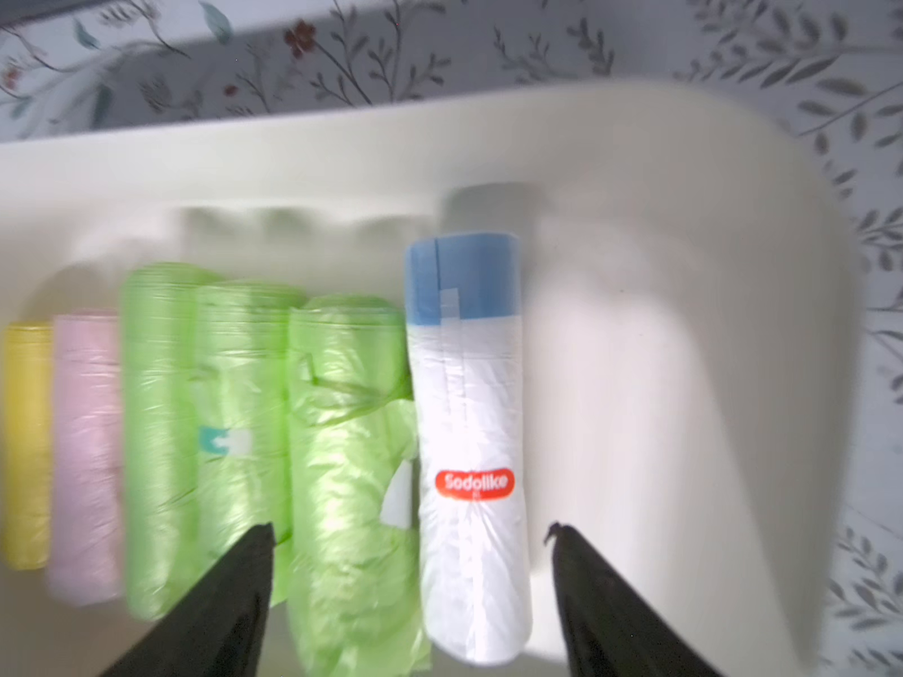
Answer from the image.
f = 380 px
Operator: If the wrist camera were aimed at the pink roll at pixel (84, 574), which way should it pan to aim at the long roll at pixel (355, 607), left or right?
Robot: Right.
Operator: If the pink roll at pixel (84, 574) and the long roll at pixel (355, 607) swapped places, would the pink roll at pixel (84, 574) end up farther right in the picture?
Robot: Yes.
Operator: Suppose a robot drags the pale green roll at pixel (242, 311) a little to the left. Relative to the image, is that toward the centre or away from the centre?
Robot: Away from the centre.
